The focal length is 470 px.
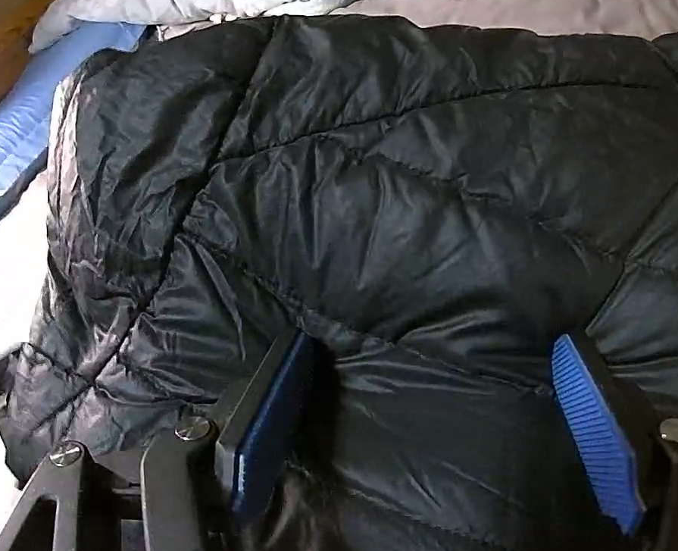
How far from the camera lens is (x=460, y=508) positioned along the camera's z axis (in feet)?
0.32

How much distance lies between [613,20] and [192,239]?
0.40 metres

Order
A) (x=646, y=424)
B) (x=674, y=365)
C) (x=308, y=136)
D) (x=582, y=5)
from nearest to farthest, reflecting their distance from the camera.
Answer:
(x=646, y=424) < (x=674, y=365) < (x=308, y=136) < (x=582, y=5)

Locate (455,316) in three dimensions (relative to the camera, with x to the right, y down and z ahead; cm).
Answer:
(2.9, 1.0, 11.3)

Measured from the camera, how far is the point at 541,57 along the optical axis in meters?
0.12

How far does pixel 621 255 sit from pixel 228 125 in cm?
11.6

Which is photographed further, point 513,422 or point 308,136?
point 308,136

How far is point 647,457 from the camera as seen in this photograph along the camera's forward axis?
61 mm

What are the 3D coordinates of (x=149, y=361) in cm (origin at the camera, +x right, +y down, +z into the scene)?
(-6.3, 2.9, 14.3)

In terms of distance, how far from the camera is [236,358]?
12.8 centimetres

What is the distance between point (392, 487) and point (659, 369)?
0.234ft

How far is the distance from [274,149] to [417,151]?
0.04m

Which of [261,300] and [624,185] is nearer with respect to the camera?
[624,185]

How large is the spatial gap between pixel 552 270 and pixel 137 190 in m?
0.13

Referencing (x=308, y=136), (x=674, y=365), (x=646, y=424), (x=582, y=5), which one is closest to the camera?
(x=646, y=424)

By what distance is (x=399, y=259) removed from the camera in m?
0.11

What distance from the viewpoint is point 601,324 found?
102mm

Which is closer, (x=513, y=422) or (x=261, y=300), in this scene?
(x=513, y=422)

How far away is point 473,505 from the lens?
0.10 meters

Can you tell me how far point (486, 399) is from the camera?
0.11 metres

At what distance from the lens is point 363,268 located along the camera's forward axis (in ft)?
0.39

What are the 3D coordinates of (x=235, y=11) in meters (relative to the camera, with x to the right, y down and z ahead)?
(-0.189, -0.424, 0.672)
